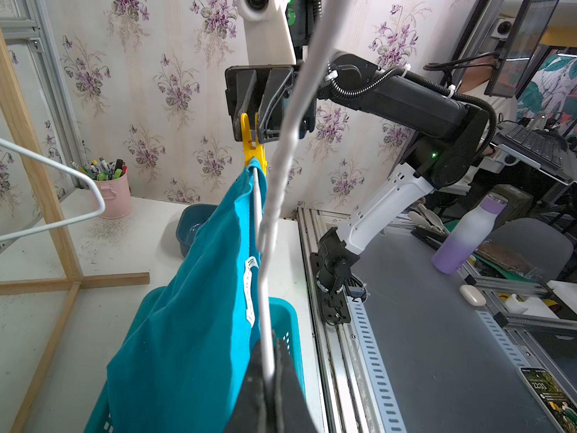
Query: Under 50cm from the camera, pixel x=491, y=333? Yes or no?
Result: no
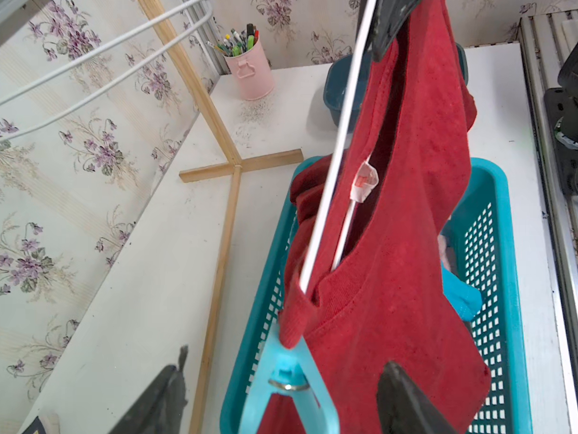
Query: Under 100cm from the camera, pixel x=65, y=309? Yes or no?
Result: yes
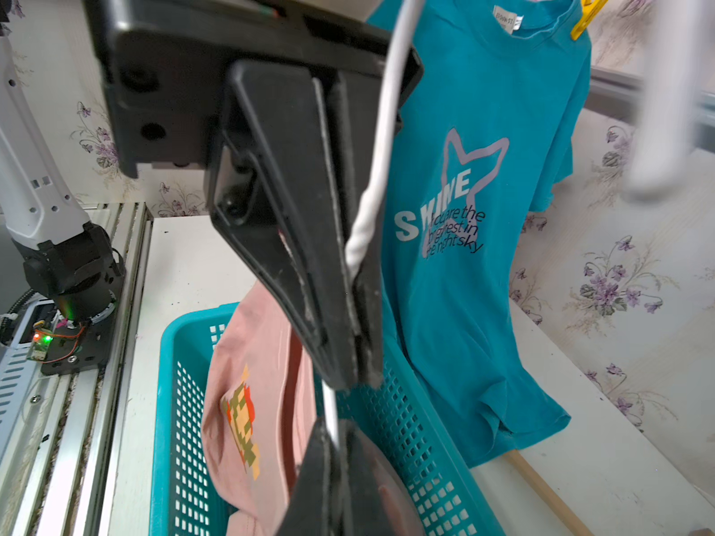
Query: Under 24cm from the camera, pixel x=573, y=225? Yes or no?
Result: no
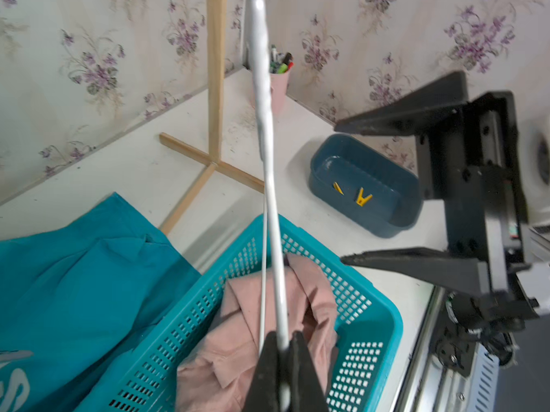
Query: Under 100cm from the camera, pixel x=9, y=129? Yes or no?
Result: yes
